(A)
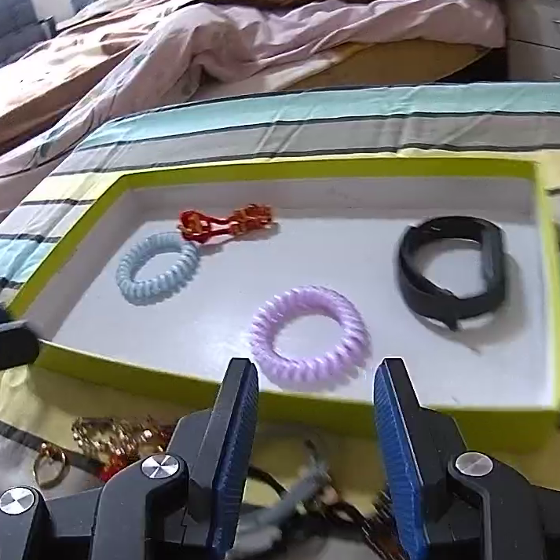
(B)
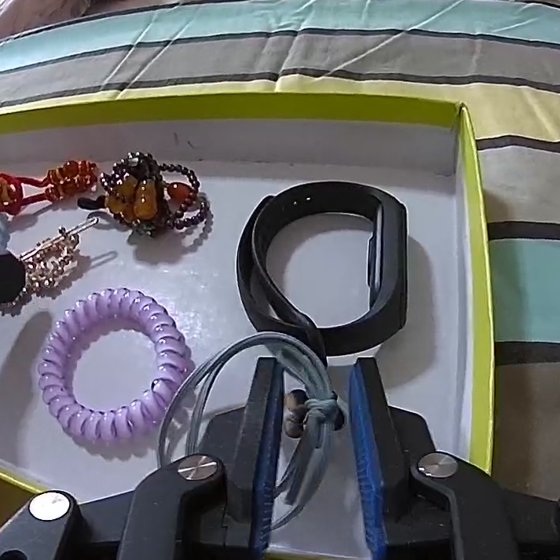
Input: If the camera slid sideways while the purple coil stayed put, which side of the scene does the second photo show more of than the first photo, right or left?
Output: Right
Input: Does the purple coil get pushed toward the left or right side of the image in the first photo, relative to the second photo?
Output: Right
